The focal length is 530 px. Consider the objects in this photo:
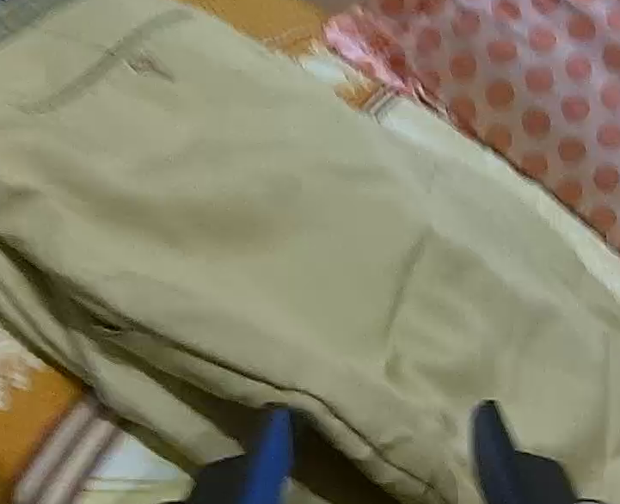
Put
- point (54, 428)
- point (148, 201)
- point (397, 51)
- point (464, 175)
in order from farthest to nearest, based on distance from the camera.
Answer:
point (397, 51), point (464, 175), point (148, 201), point (54, 428)

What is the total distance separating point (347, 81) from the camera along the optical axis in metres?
0.434

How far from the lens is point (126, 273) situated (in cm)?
13.6

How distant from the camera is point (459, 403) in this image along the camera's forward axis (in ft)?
0.605

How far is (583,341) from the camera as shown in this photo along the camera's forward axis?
0.835 feet

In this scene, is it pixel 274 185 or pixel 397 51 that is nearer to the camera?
pixel 274 185

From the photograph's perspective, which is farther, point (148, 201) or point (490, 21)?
point (490, 21)

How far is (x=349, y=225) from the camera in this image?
0.204 metres

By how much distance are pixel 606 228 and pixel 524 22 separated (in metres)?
0.224

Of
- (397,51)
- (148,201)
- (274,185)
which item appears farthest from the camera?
(397,51)

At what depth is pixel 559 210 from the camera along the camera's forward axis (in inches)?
18.43

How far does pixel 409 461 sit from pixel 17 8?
27.8 centimetres

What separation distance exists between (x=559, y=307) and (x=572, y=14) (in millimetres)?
339

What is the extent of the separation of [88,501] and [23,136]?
11.7cm

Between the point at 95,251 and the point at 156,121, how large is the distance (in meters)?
0.078

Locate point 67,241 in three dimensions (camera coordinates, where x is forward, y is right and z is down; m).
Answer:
(0.135, -0.067, -0.004)

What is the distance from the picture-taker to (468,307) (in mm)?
217

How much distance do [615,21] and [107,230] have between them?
50.4cm

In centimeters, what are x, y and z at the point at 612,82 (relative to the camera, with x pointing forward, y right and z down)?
(43.9, 29.2, -17.4)

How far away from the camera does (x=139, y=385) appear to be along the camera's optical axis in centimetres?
12.9

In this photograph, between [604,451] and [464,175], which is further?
[464,175]

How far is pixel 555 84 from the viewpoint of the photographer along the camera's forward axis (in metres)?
0.451

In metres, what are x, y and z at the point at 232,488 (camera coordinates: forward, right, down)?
(0.085, -0.015, 0.041)
